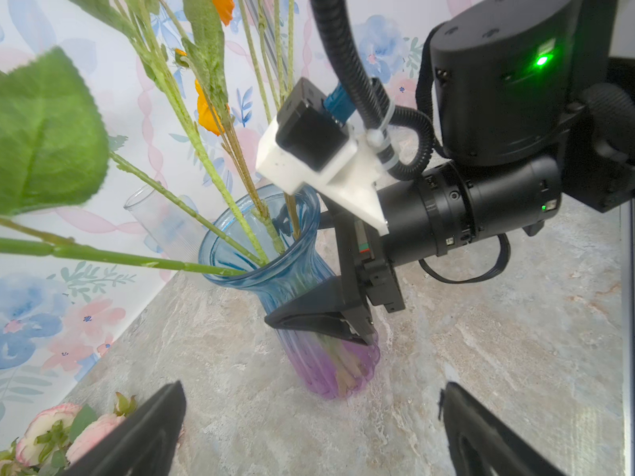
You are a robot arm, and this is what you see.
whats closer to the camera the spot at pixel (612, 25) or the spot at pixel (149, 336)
spot at pixel (612, 25)

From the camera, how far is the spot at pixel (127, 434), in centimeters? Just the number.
6.7

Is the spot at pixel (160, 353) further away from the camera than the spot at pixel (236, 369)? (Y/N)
Y

